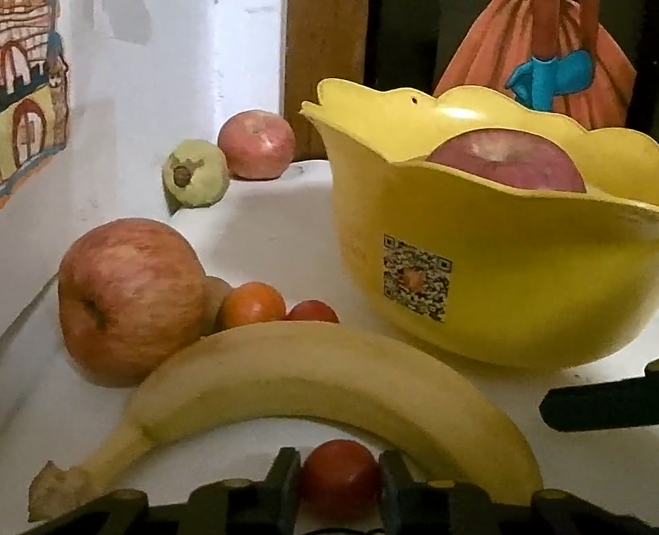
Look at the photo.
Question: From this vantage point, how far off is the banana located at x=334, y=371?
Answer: roughly 17.3 cm

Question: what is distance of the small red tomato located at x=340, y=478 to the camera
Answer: roughly 13.6 cm

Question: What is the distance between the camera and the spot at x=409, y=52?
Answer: roughly 68.3 cm

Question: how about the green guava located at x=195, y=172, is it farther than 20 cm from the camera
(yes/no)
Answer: yes

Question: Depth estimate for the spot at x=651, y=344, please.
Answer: roughly 25.0 cm

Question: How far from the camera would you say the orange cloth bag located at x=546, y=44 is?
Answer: roughly 78.6 cm

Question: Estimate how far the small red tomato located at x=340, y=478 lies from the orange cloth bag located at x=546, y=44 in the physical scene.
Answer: roughly 88.7 cm

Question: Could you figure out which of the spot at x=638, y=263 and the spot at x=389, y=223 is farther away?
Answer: the spot at x=389, y=223

